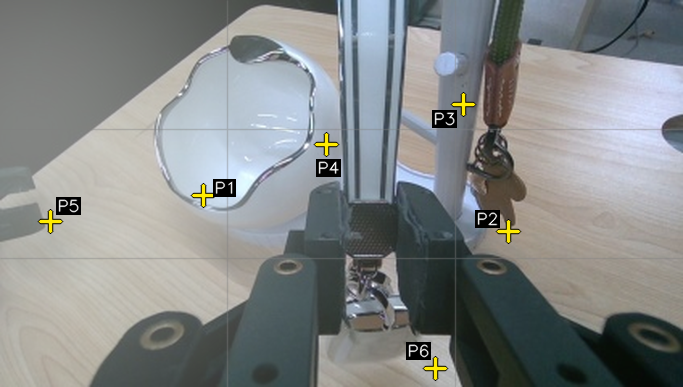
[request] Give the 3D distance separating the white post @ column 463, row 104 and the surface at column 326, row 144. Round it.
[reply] around 0.08 metres
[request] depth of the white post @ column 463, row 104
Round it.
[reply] around 0.17 metres
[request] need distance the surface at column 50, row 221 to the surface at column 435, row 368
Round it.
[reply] around 0.37 metres
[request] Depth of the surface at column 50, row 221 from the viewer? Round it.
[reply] around 0.33 metres
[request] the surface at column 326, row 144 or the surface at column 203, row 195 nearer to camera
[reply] the surface at column 326, row 144
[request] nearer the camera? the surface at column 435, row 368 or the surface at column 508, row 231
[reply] the surface at column 435, row 368
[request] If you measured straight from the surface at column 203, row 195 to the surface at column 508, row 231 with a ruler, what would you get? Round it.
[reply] around 0.22 metres
